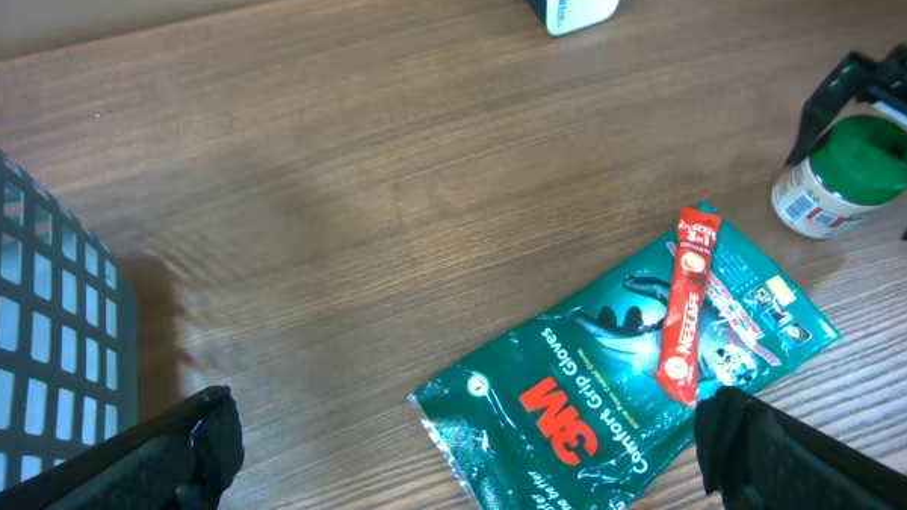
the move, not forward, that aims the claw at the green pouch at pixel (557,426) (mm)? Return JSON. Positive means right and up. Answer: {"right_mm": 55, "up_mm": -185}
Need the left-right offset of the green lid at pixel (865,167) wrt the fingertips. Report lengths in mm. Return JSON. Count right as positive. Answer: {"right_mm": 270}
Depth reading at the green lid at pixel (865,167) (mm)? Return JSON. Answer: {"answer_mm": 337}
